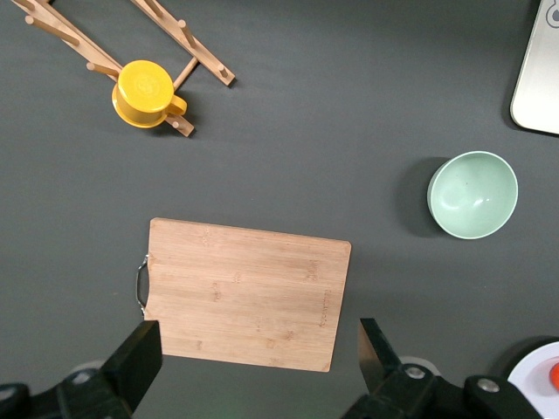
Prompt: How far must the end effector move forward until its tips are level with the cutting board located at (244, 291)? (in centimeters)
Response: 40.0

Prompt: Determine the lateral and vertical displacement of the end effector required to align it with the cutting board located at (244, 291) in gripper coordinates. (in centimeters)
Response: left: 5.3 and down: 10.6

